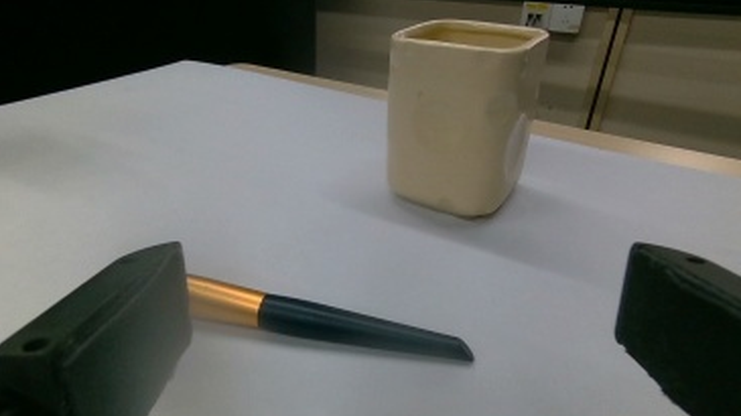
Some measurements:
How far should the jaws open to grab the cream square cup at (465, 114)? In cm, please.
About 9.1 cm
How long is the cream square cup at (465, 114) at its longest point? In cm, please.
About 13.3 cm
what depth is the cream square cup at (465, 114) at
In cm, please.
About 24.9 cm
